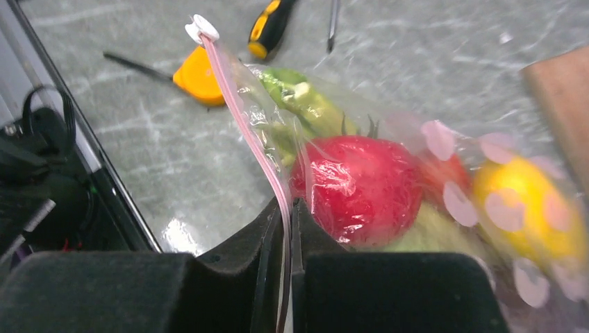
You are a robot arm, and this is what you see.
> is the wooden board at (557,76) more right than the gripper fingers
Reply YES or NO.
YES
> What's the forward offset of the wooden board from the fingertips along the tool axis? No need to be exact.
20 centimeters
